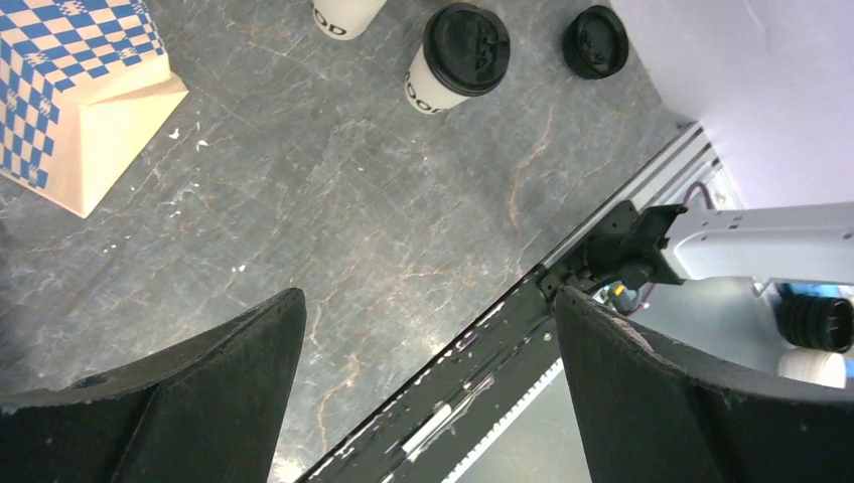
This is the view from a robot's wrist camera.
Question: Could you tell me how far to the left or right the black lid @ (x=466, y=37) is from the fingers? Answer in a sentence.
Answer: The TCP must translate sideways to align with the black lid @ (x=466, y=37), by 3.5 centimeters to the right.

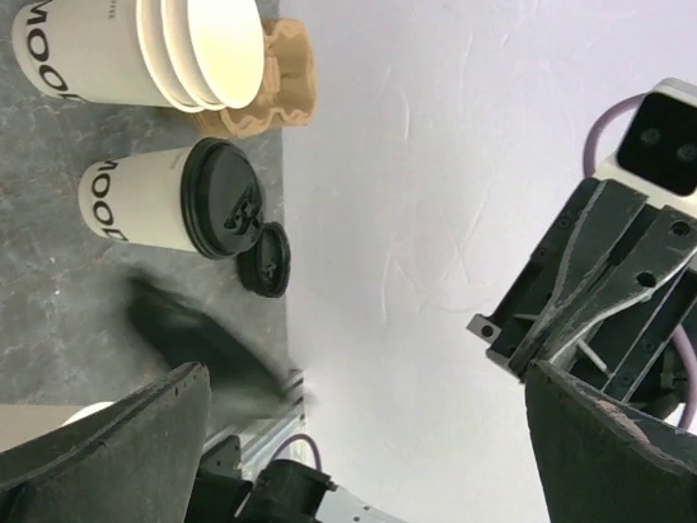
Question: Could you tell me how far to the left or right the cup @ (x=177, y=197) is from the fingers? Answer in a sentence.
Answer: The TCP must translate sideways to align with the cup @ (x=177, y=197), by 12.9 centimeters to the left.

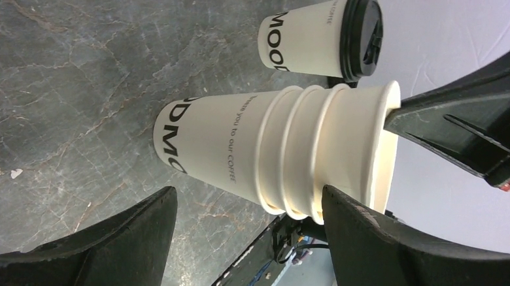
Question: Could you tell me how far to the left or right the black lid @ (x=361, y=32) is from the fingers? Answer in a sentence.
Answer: The TCP must translate sideways to align with the black lid @ (x=361, y=32), by 10.7 centimeters to the right.

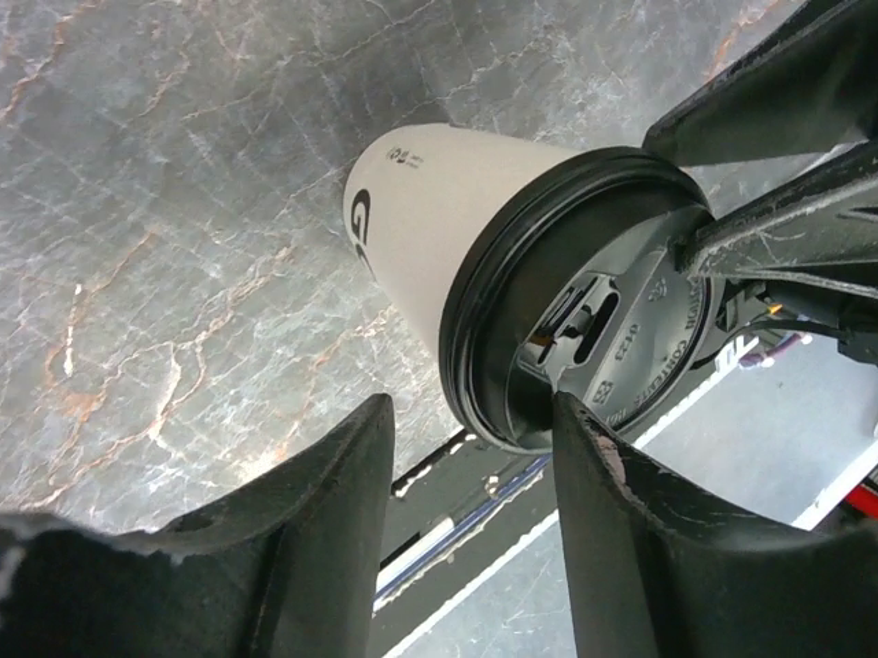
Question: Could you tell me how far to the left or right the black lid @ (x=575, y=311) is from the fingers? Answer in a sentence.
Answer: The TCP must translate sideways to align with the black lid @ (x=575, y=311), by 2.5 centimeters to the right.

